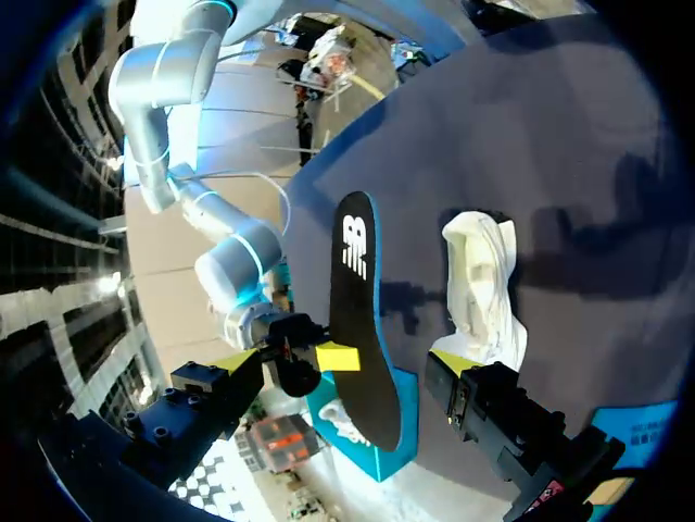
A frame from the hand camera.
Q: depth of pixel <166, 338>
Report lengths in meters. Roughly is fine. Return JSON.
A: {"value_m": 1.61}
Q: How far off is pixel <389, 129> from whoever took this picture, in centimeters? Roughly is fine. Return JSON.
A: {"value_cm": 44}
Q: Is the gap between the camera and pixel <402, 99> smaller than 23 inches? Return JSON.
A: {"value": true}
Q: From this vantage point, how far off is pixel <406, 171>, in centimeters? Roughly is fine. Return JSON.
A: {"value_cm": 42}
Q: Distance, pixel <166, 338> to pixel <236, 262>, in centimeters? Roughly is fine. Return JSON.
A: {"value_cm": 208}
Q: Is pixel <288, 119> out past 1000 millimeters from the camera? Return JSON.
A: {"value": true}
